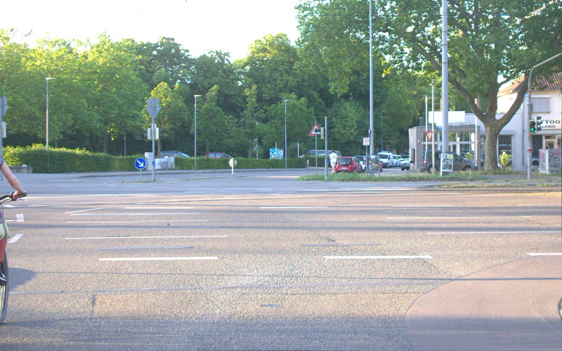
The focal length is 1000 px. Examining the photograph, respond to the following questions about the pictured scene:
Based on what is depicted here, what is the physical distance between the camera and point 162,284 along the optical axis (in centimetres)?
1117

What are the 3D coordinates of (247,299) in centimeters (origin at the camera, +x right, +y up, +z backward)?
(-33, -130, -1034)

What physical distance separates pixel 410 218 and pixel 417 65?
1709 inches

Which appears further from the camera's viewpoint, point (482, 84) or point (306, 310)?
point (482, 84)

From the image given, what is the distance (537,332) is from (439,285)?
9.58 feet

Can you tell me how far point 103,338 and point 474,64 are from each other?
44898mm

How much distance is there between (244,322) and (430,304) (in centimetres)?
213

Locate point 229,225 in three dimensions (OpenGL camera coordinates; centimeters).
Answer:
(-91, -98, -1841)

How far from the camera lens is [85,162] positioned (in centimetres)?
7114

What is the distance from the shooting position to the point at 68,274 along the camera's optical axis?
1211 cm

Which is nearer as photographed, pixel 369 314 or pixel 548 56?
pixel 369 314

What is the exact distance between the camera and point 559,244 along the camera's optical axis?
51.0ft

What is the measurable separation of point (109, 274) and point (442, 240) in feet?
19.8

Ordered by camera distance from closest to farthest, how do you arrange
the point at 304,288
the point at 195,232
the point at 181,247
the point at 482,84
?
1. the point at 304,288
2. the point at 181,247
3. the point at 195,232
4. the point at 482,84

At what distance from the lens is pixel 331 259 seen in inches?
536

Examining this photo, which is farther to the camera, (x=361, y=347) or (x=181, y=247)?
(x=181, y=247)

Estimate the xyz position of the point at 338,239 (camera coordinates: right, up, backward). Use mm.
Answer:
(955, -1086, -16123)

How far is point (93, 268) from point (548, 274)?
18.4 ft

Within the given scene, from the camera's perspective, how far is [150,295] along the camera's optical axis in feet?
34.0

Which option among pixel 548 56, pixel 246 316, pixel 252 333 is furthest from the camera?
pixel 548 56

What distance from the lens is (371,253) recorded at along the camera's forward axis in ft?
47.3

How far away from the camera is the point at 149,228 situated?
17.7 meters

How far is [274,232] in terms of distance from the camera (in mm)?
17223
